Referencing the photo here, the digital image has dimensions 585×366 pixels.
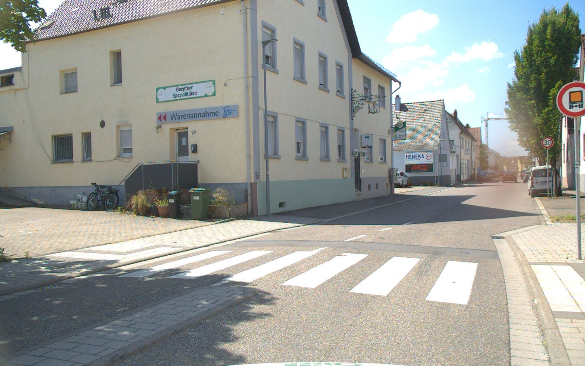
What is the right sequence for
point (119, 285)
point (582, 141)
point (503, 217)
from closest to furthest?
1. point (119, 285)
2. point (503, 217)
3. point (582, 141)

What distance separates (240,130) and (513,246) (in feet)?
36.3

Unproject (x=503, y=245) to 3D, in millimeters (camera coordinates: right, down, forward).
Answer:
(4435, 1329, 10588)

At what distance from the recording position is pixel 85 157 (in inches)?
891

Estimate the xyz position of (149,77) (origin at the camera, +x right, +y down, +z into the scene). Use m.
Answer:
(-6.22, -4.12, 20.71)

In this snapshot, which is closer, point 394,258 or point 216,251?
point 394,258

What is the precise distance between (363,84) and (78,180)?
1734 centimetres

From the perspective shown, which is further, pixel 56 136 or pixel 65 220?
pixel 56 136

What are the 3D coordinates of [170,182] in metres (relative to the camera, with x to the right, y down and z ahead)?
(-4.76, 0.09, 18.50)

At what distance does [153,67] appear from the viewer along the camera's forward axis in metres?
20.6

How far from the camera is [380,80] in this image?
33758 millimetres

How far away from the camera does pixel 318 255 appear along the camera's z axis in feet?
30.4

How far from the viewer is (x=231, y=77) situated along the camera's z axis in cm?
1889

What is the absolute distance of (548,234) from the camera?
12.1 metres

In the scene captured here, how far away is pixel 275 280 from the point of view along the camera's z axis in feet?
23.2

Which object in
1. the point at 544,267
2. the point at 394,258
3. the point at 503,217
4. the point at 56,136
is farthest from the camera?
the point at 56,136

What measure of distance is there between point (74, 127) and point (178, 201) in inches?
325

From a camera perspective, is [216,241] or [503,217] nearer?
[216,241]

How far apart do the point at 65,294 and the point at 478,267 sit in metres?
6.36

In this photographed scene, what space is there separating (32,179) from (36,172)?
46 centimetres

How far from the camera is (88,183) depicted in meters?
22.4

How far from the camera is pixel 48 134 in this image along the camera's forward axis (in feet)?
77.1

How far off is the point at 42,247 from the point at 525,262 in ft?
34.6
